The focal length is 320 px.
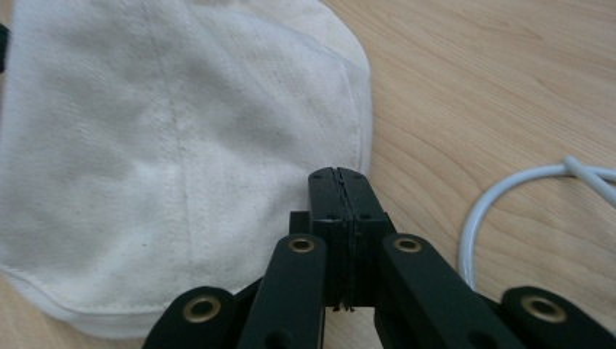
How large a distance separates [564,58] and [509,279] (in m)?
0.178

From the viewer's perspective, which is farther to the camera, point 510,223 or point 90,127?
point 510,223

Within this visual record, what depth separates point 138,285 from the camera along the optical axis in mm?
103

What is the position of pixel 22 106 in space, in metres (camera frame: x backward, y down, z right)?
(-0.111, -0.024, -0.100)

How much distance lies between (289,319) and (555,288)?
12.9cm

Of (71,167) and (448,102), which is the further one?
(448,102)

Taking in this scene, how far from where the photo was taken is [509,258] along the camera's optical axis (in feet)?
0.435

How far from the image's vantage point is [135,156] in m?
0.122

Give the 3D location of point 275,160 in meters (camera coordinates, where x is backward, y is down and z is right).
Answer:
(-0.129, -0.006, -0.013)

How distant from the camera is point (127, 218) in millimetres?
117

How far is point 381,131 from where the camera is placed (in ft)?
0.574

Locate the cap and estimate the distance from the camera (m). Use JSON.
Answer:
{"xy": [180, 146], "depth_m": 0.122}

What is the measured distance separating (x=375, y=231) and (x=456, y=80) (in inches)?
6.42

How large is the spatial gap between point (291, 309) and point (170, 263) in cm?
6.9

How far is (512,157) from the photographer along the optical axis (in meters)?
0.164

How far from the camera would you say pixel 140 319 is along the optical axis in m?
0.097

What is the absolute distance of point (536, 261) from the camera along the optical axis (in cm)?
13.2
